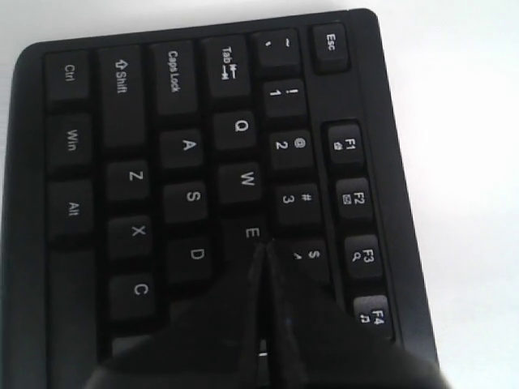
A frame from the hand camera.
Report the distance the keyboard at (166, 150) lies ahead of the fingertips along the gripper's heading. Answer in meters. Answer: It's 0.032 meters.
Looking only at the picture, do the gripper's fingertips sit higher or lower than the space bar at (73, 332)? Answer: The gripper's fingertips are higher in the picture.
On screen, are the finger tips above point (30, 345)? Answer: Yes.
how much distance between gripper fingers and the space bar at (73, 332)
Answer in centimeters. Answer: I estimate 6.3 centimeters.
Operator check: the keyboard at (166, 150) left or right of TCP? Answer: Left, that's it.
